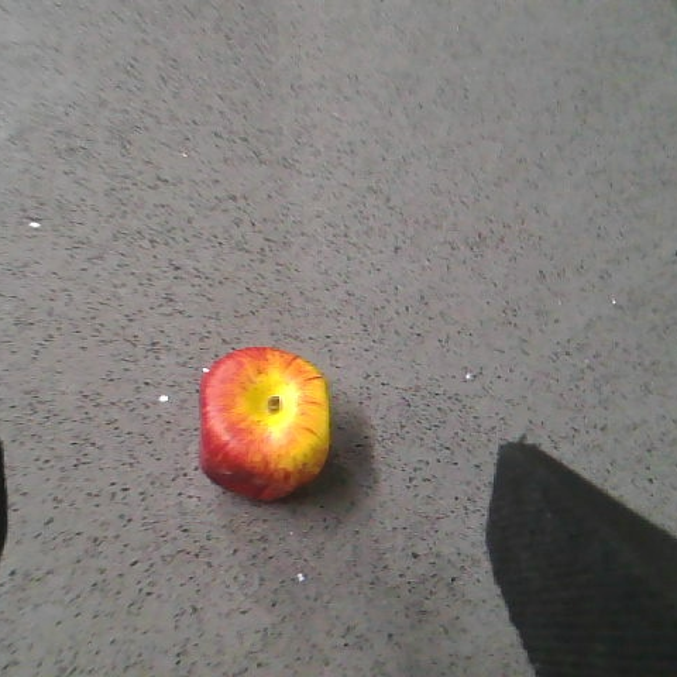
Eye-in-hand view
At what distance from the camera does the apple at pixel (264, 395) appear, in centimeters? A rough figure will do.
Roughly 32 centimeters.

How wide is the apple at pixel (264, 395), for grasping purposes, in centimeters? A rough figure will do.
Around 6 centimeters, I'd say.

